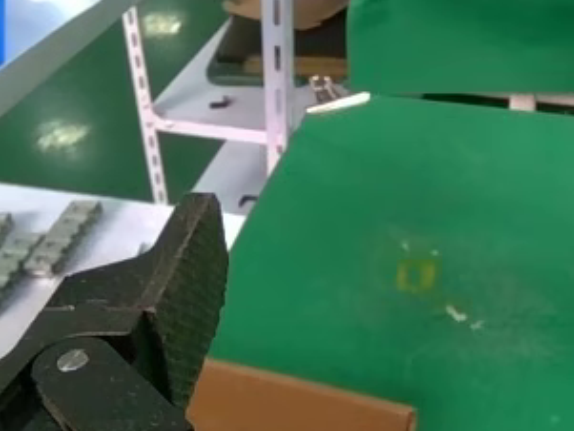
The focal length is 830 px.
[request] For this image, is the point at column 212, row 275 less than 0.2 m away from the camera?
[reply] yes
[request] What is the distance between the point at column 42, row 130 and the point at column 212, row 275, measured point to point, in m? Reply in plain English.
[reply] Roughly 2.43 m in a straight line.
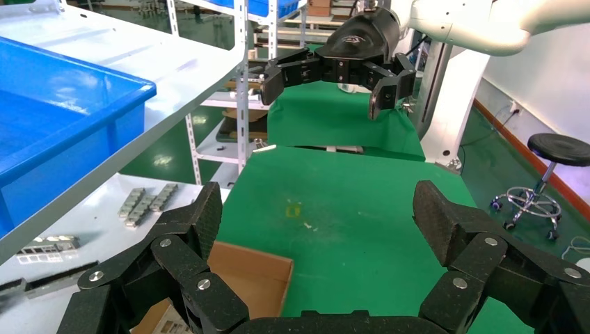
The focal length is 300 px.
[request] For this image, is the point at column 393, row 168 less than 0.4 m away from the camera?
[reply] no
[request] What is the distance between the point at column 346, row 90 and the point at column 229, row 312, measured point to point, in m? Reply in plain English.
[reply] Roughly 1.43 m in a straight line.
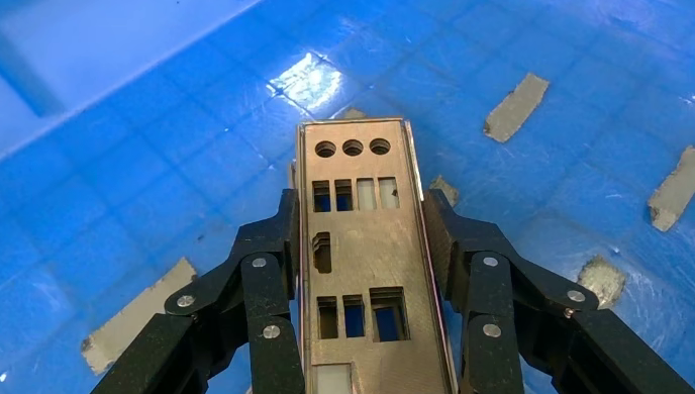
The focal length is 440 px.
[request] For this image, is the point at column 483, row 125 less than 0.08 m away from the camera?
[reply] no
[request] What is the distance between the point at column 232, row 80 and the point at column 483, row 125, measured point to point, in m? Reply in plain English.
[reply] Roughly 0.12 m in a straight line.
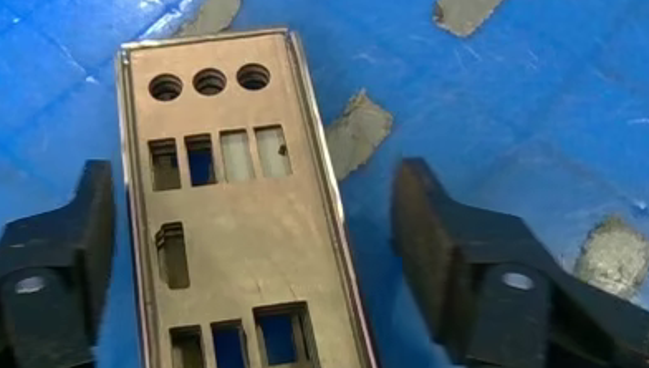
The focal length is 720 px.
[request] For this image, is the point at column 547, row 52 less than 0.1 m away from the camera?
[reply] no
[request] What is the distance between the point at column 567, row 216 and the point at column 610, row 80, measured point to point, in m? Reply in plain English.
[reply] Roughly 0.04 m in a straight line.
